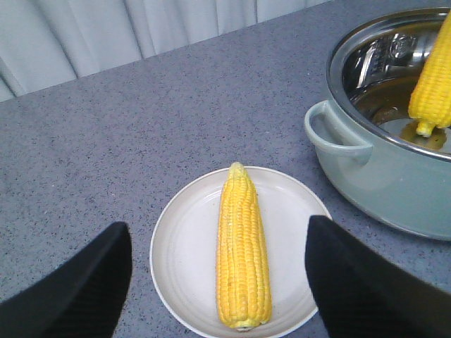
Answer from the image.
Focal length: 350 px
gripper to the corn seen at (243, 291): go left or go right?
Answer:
Should be right.
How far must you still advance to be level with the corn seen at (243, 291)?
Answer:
That'd be 14.1 centimetres.
